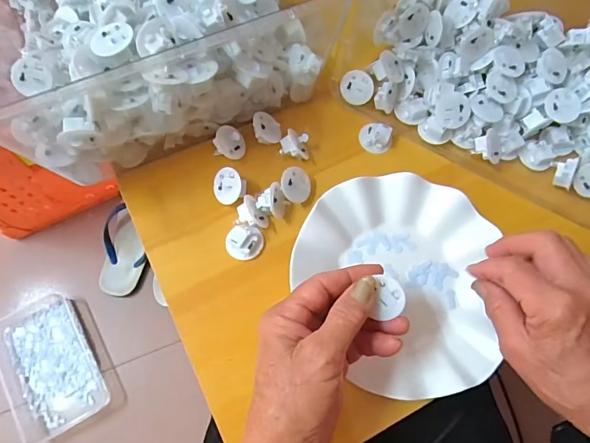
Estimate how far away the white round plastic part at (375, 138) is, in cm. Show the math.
Opposite edges: (358, 138), (392, 138)
True span ≈ 3.3 cm
Apparent span = 392 - 358 = 34 px
Focal length ≈ 430 px
Depth = focal length * true span / apparent span = 430 * 3.3 / 34 = 41.7 cm
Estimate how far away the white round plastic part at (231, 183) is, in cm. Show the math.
Opposite edges: (228, 166), (228, 205)
True span ≈ 3.5 cm
Apparent span = 205 - 166 = 39 px
Depth = focal length * true span / apparent span = 430 * 3.5 / 39 = 38.6 cm
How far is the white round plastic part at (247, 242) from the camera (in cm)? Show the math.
Opposite edges: (224, 242), (264, 242)
True span ≈ 3.5 cm
Apparent span = 264 - 224 = 40 px
Depth = focal length * true span / apparent span = 430 * 3.5 / 40 = 37.6 cm
